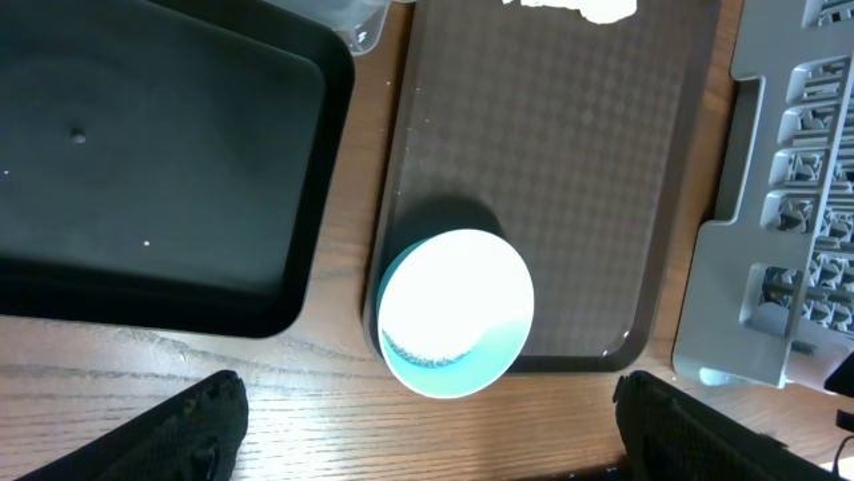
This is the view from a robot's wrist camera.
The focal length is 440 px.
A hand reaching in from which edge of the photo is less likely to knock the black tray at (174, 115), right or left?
right
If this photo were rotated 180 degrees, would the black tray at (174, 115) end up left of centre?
no
